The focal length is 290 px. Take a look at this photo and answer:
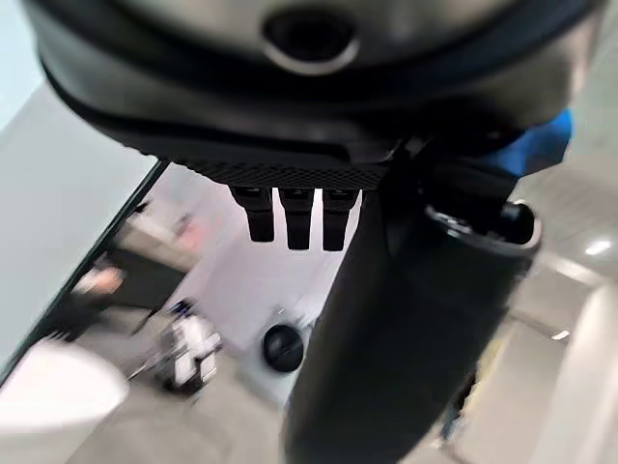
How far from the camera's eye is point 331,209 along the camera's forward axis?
13.8 centimetres

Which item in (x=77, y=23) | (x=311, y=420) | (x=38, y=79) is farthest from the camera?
(x=38, y=79)

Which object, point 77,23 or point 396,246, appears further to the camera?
point 396,246

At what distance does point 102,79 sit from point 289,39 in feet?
0.10

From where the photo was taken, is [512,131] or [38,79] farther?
[38,79]

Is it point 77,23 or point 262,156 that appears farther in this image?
point 262,156

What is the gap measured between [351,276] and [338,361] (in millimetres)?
23

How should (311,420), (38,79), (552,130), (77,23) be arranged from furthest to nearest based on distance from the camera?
(38,79) > (311,420) > (552,130) > (77,23)

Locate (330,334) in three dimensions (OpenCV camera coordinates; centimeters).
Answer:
(0.2, 2.5, 7.9)

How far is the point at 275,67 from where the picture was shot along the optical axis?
0.05 meters

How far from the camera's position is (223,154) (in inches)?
2.65

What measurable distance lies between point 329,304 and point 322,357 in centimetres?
1.5

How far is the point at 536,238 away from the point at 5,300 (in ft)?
1.36

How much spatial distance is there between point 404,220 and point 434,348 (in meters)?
0.03

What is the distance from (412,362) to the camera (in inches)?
2.80

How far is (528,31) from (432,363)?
66mm

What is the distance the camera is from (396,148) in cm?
6.1

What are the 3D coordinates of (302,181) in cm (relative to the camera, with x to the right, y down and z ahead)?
(-0.6, -1.8, 8.3)

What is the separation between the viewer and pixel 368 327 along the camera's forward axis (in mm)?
71

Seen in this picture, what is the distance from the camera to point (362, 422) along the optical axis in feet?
0.26

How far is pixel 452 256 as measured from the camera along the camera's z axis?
0.200 feet

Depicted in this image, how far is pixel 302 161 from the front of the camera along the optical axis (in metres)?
0.07

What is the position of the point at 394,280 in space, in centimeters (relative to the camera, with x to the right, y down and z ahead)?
(1.6, 0.8, 6.5)
